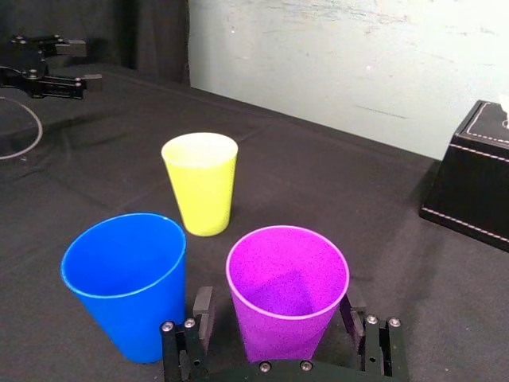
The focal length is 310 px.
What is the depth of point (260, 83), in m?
0.883
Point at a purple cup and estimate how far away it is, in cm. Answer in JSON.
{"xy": [289, 274], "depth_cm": 20.7}
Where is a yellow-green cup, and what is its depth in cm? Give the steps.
Pixel: (207, 207)
Edge pixels: (199, 132), (199, 235)
Size in the image = 235 - 132 = 103 px
Actual size ≈ 9.7 cm
Distance = focal length · actual size / size in the image = 310 · 9.7 / 103 = 29.2 cm
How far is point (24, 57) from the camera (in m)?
0.344
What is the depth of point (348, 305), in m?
0.163
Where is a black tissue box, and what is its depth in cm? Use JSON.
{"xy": [467, 200], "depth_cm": 29.1}
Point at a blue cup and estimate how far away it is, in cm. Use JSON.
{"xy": [124, 266], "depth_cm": 20.7}
